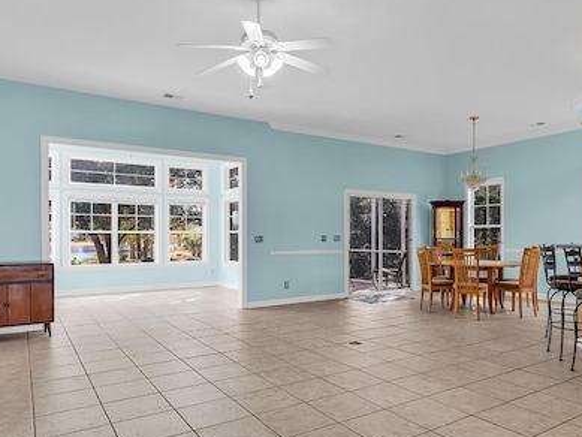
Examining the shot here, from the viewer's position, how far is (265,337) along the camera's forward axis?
519cm

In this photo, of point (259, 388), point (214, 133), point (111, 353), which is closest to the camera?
point (259, 388)

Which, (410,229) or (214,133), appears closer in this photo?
(214,133)

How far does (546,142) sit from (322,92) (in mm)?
4570

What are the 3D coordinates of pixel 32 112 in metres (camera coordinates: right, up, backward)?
(-3.06, 1.25, -5.70)

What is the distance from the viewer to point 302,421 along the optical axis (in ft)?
9.41

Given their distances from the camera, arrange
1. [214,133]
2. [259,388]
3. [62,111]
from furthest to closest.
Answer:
[214,133] → [62,111] → [259,388]

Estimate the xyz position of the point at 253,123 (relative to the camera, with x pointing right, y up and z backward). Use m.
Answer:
(-0.57, 1.49, -7.37)

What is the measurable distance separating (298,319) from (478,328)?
230 centimetres

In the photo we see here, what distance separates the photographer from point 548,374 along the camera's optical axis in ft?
12.2

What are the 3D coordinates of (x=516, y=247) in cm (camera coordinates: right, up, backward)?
(419, -54, -842)

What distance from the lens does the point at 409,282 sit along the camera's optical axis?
942 centimetres

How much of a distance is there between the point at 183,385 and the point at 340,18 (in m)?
3.21

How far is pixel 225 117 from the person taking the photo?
23.3ft

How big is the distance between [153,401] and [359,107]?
15.9ft

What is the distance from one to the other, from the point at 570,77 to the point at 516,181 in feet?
11.6

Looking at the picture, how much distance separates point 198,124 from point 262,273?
245 centimetres

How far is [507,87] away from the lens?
562cm

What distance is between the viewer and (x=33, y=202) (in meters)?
5.65

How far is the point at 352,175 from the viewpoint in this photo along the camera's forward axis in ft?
28.0

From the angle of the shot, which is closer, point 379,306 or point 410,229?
point 379,306

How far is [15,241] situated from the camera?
18.2 ft
